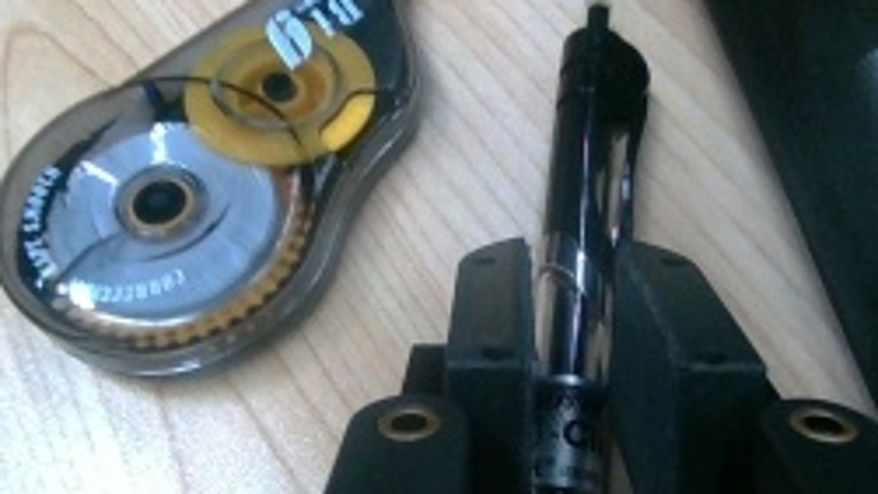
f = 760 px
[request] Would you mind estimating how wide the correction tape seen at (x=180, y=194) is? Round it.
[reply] 0.05 m, roughly.
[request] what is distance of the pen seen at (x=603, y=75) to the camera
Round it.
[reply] Approximately 0.12 m.
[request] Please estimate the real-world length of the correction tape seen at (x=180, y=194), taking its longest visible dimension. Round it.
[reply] 0.07 m or so.
